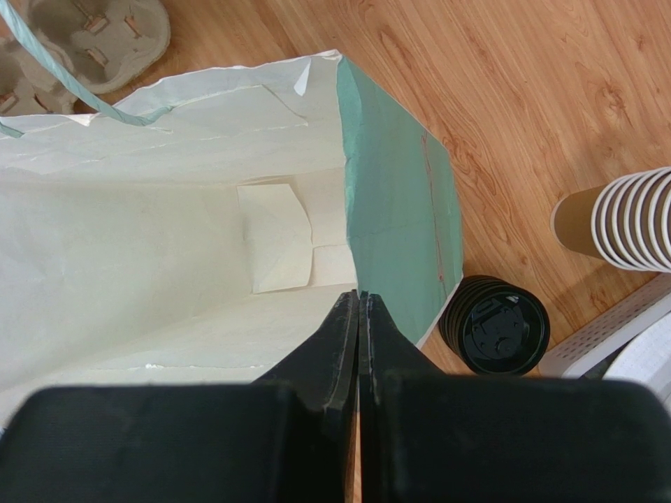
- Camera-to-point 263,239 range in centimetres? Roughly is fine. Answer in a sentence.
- The distance from the camera to point 263,239 is 42 centimeters.
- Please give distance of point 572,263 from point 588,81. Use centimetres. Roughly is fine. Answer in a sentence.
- The direct distance between point 572,263 and point 588,81 works out to 20 centimeters.
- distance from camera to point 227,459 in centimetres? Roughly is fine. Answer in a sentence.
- Looking through the camera, point 227,459 is about 3 centimeters away.
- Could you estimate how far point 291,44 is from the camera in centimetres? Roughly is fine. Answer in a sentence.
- The estimated depth of point 291,44 from the camera is 45 centimeters.
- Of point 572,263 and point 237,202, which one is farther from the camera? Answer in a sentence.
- Ranking point 237,202 and point 572,263 by depth, the farther comes out as point 572,263.
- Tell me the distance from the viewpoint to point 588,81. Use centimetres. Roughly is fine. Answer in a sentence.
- The camera's distance to point 588,81 comes out to 48 centimeters.
